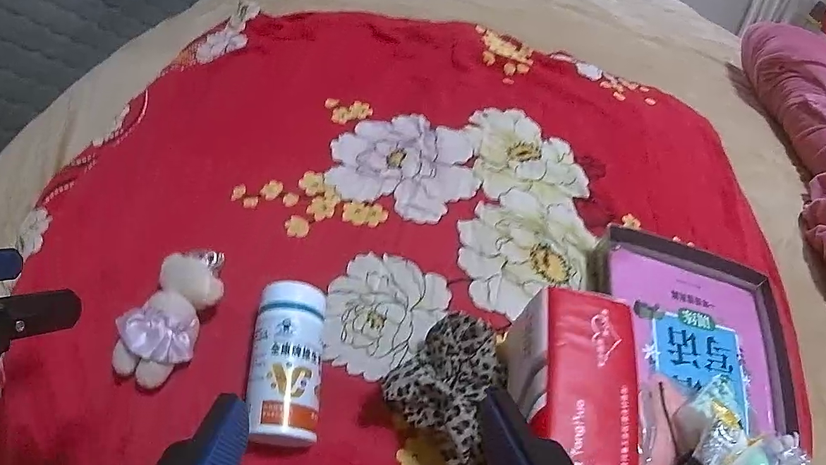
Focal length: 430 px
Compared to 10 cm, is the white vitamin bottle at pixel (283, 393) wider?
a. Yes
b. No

b

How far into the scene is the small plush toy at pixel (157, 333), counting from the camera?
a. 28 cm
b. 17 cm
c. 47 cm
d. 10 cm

a

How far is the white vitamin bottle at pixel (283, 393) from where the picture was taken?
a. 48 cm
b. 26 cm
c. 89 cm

b

